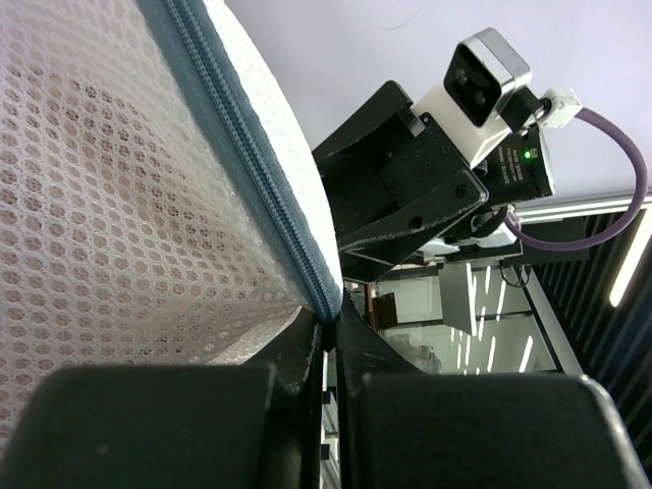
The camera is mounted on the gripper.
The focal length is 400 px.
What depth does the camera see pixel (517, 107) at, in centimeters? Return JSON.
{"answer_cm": 23.0}
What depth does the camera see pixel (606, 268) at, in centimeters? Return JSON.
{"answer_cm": 283.8}
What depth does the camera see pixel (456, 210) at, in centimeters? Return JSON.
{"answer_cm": 22.9}
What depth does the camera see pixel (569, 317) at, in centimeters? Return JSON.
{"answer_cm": 335.0}
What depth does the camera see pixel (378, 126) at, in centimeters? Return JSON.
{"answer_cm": 25.3}
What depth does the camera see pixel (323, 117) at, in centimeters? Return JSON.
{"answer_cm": 74.4}
